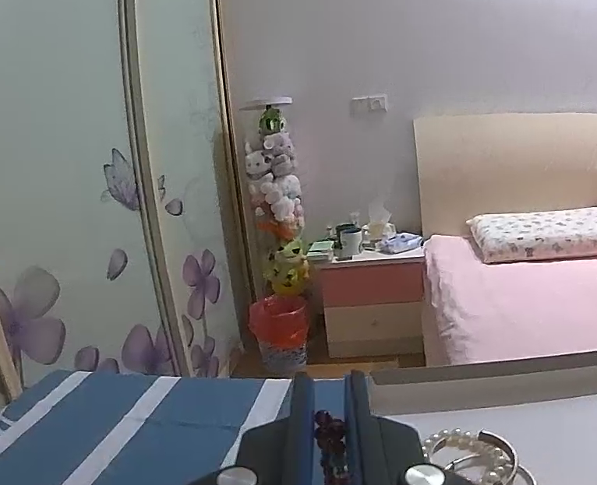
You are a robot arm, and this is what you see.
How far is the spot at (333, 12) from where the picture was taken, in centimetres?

211.0

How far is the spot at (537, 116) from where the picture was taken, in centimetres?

197.0

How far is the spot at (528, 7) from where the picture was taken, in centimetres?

191.3

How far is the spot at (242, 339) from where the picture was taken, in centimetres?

225.5

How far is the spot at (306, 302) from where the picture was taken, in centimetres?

207.9

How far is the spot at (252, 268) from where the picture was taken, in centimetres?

241.1

